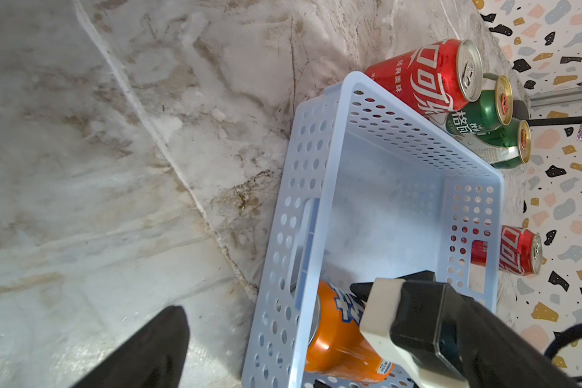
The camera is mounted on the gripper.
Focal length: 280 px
From the tips of the fingers, how far forward along the approach axis is the red can at (x=433, y=77)? Use a full sentence.
=> The fingertips would come level with the red can at (x=433, y=77) after a forward move of 195 mm.
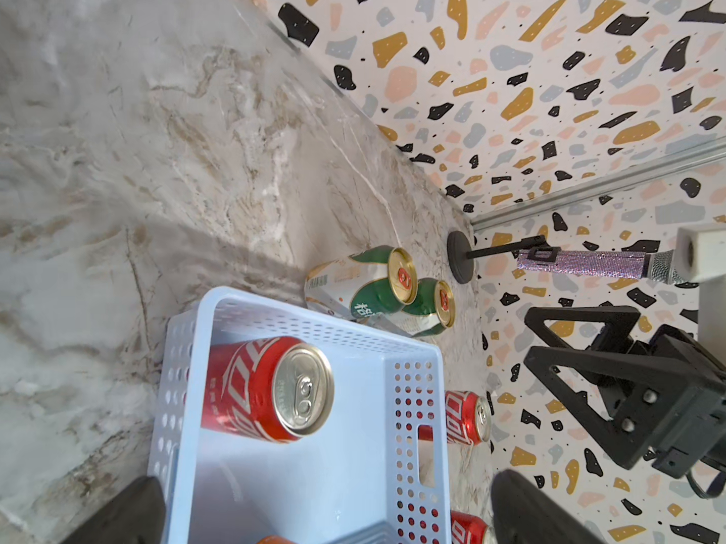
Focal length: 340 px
From the tips of the fingers, how far forward along the approach axis is the dark green-and-white aluminium can at (x=360, y=286)? Use a full sentence.
=> The fingertips would come level with the dark green-and-white aluminium can at (x=360, y=286) after a forward move of 234 mm.
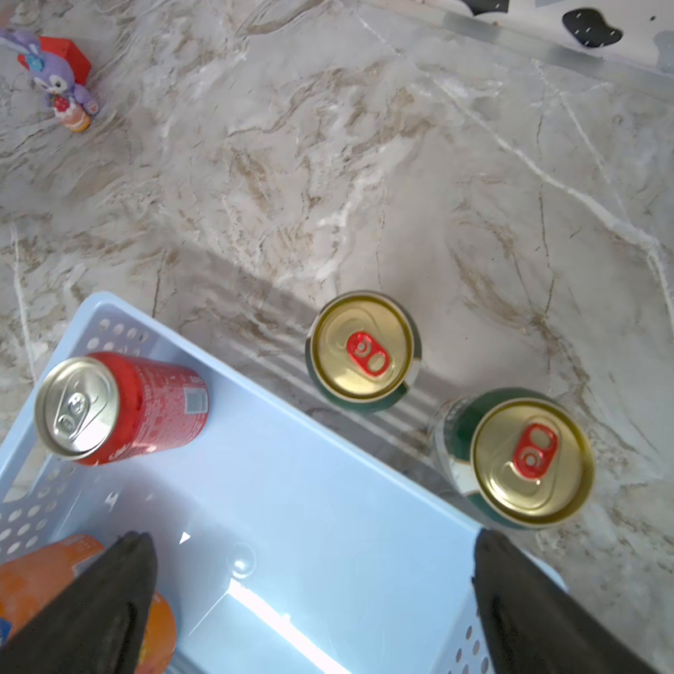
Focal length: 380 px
From the tips of the fingers, how far forward along the approach axis is the gold-topped dark green aluminium can at (x=361, y=349)? Use a full sentence.
=> The fingertips would come level with the gold-topped dark green aluminium can at (x=361, y=349) after a forward move of 113 mm.
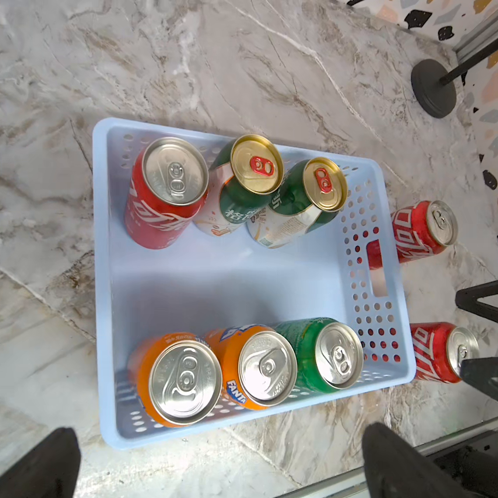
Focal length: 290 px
From the tips of the fingers, how far forward along the approach axis is the dark green-and-white aluminium can at (x=307, y=201)? Use a full sentence.
=> The fingertips would come level with the dark green-and-white aluminium can at (x=307, y=201) after a forward move of 213 mm.
